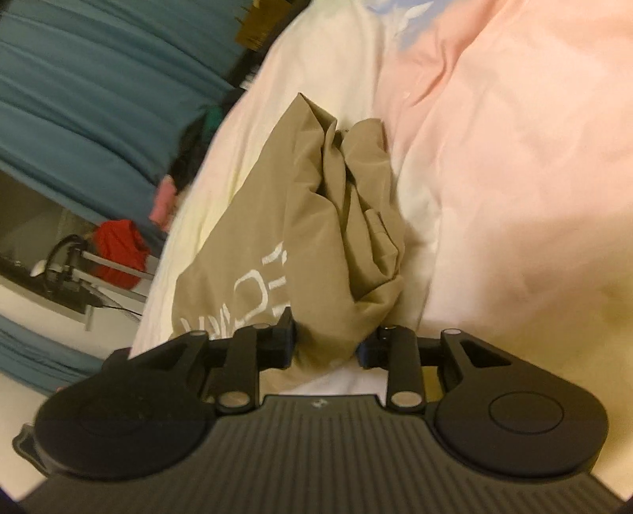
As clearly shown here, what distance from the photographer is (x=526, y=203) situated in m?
0.105

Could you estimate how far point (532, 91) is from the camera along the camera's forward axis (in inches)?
4.41

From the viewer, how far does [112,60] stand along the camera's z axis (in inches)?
42.08

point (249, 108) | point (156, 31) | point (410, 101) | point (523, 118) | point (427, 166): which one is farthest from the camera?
point (156, 31)

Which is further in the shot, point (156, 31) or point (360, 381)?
point (156, 31)

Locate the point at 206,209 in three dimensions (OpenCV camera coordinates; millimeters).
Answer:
(-188, -60, 452)

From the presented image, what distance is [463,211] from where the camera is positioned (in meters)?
0.131

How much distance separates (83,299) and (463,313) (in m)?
2.173

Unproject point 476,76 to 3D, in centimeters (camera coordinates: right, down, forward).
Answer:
(10.0, -11.0, 14.7)

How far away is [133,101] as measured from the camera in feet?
4.010

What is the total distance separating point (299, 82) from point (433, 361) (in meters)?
0.405

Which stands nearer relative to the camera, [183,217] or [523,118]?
[523,118]

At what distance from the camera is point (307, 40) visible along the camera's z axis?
1.364 feet

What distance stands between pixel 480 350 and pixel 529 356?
0.036 m

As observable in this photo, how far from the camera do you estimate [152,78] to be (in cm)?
124.1

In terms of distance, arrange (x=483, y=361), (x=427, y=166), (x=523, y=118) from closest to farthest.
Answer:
(x=483, y=361)
(x=523, y=118)
(x=427, y=166)

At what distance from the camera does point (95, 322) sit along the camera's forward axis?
4.984ft

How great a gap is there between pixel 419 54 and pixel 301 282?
0.211m

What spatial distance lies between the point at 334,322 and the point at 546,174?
11.4cm

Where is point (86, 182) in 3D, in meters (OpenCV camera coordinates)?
(-1.264, -0.344, 1.178)

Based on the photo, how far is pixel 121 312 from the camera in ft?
5.275

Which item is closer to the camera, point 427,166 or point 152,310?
point 427,166

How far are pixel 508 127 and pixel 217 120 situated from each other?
1.273 metres
